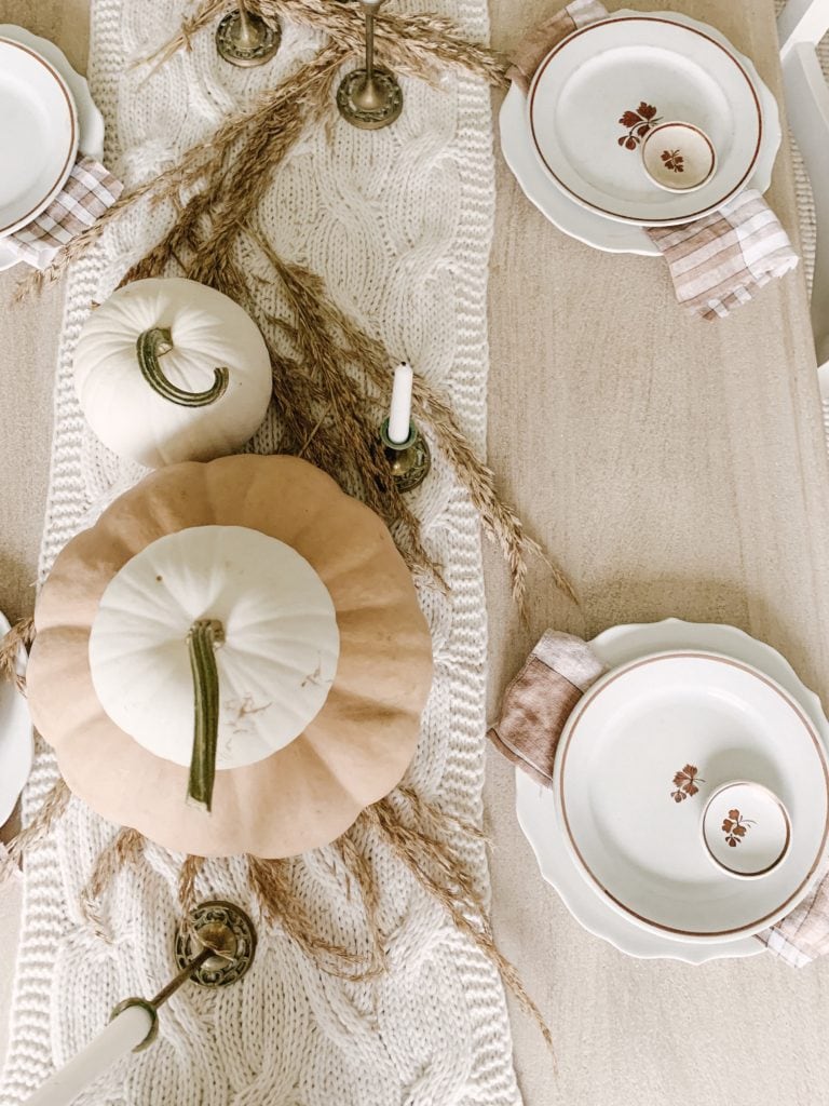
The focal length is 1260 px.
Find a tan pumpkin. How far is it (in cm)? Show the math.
Location: (254, 607)
Opposite edges: (100, 813), (363, 504)
Apparent span = sqrt((363 - 100)^2 + (813 - 504)^2) = 406 px
True span: about 32.0 cm
Depth = focal length * true span / apparent span = 1260 * 32.0 / 406 = 99.3 cm
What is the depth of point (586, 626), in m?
1.189
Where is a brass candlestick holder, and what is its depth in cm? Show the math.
Location: (203, 956)
Opposite edges: (133, 1050), (244, 913)
Apparent span = sqrt((244 - 133)^2 + (1050 - 913)^2) = 176 px
True span: about 15.3 cm
Depth = focal length * true span / apparent span = 1260 * 15.3 / 176 = 109.5 cm
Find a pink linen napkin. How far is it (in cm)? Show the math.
Location: (66, 213)
Opposite edges: (19, 259), (108, 171)
Apparent span = sqrt((108 - 19)^2 + (259 - 171)^2) = 125 px
True span: about 12.5 cm
Depth = focal length * true span / apparent span = 1260 * 12.5 / 125 = 126.0 cm
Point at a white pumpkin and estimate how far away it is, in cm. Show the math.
Location: (233, 643)
Opposite edges: (100, 702), (326, 592)
Apparent span = sqrt((326 - 100)^2 + (702 - 592)^2) = 251 px
True span: about 18.8 cm
Depth = focal length * true span / apparent span = 1260 * 18.8 / 251 = 94.4 cm
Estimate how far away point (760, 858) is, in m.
1.088
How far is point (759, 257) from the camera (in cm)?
124.0
